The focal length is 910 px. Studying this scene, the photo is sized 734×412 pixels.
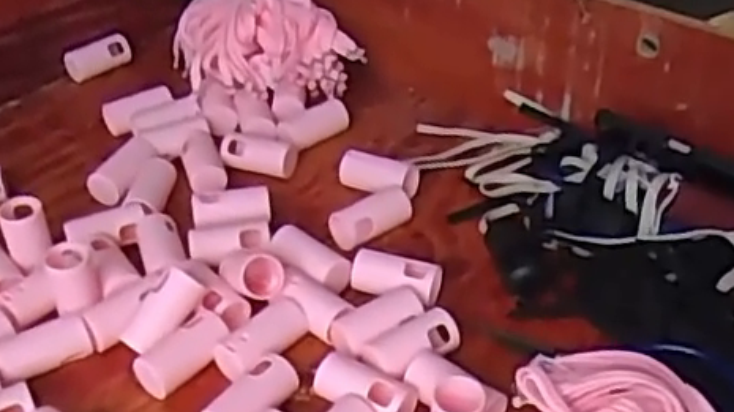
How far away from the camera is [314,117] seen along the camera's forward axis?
837 millimetres

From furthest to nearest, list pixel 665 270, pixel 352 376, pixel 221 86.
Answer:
pixel 221 86
pixel 665 270
pixel 352 376

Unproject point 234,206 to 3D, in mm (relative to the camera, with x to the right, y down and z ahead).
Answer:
(-107, 0, 731)

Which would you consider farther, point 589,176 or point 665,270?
point 589,176

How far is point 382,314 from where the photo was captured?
63.1cm

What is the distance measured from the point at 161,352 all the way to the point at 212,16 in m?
0.374

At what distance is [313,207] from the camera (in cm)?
76.8

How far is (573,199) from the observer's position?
0.724m

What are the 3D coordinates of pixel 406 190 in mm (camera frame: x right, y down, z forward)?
(32, -13, 742)

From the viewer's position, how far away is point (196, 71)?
870mm

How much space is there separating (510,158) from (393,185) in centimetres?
11.1

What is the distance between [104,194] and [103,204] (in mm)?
12

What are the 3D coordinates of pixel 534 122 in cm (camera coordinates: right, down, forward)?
(15.2, -7.6, 82.2)

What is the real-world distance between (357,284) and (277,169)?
0.561 ft

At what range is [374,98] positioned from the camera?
0.915m

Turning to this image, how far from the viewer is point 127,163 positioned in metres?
0.773

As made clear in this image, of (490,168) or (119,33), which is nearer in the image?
(490,168)

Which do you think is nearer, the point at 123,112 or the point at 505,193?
the point at 505,193

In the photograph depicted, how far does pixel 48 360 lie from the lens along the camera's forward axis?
0.611 metres

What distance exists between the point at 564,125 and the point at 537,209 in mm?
101

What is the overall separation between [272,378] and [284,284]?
8.9 centimetres

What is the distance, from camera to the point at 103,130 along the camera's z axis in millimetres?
862

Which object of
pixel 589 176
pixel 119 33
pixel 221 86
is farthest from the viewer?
pixel 119 33
